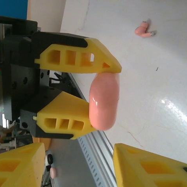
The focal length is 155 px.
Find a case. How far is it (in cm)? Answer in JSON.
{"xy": [104, 101], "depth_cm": 10.6}
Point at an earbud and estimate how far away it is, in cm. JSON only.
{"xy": [143, 30], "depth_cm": 24.5}
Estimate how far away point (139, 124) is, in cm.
26.4
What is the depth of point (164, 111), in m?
0.222
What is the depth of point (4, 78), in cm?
12.0
